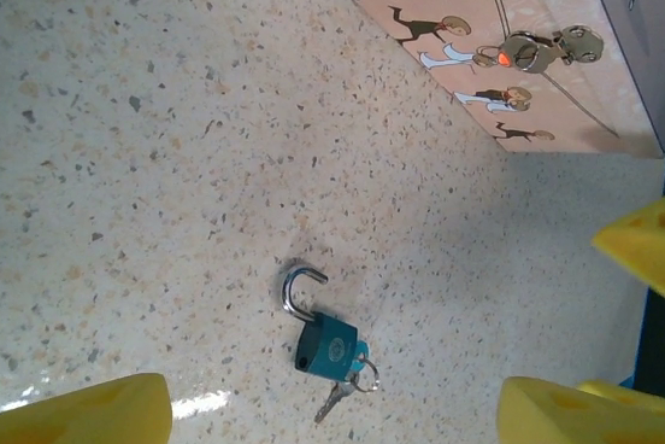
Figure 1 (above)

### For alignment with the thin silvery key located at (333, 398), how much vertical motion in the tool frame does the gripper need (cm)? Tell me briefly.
Around 9.3 cm down, I think.

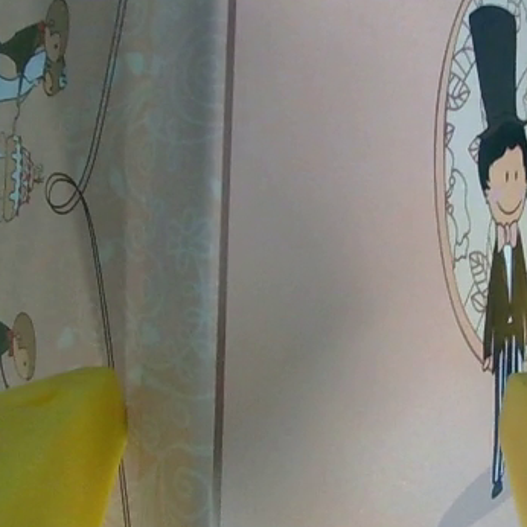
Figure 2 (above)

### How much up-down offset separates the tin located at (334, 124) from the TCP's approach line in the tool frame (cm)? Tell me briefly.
Moving 3.7 cm up aligns it.

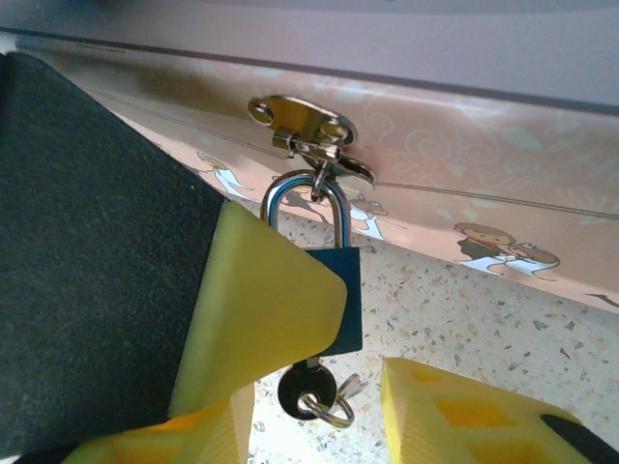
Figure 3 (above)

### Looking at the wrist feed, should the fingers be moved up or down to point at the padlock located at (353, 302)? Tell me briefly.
It's up.

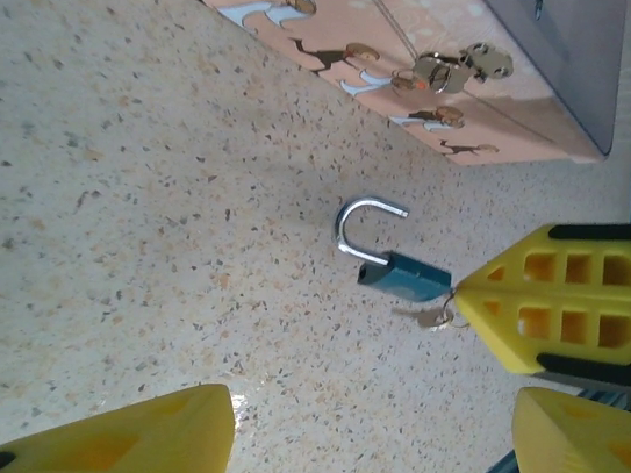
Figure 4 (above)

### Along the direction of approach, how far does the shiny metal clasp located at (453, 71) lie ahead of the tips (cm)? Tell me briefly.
Around 10.8 cm forward.

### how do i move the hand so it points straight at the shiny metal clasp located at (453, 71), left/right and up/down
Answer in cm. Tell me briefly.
2.9 cm right and 5.4 cm up, then it's aligned.

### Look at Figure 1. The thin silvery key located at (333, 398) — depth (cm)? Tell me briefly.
The camera is 21.2 cm from the thin silvery key located at (333, 398).

